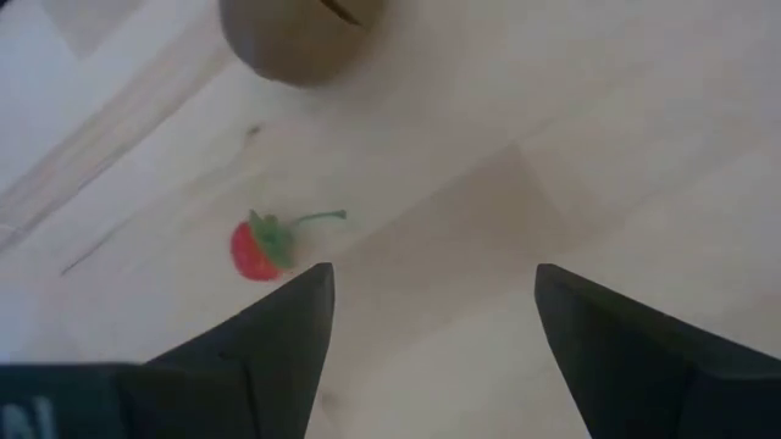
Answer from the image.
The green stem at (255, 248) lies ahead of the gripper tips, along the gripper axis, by 48 millimetres.
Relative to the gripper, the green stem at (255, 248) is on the left.
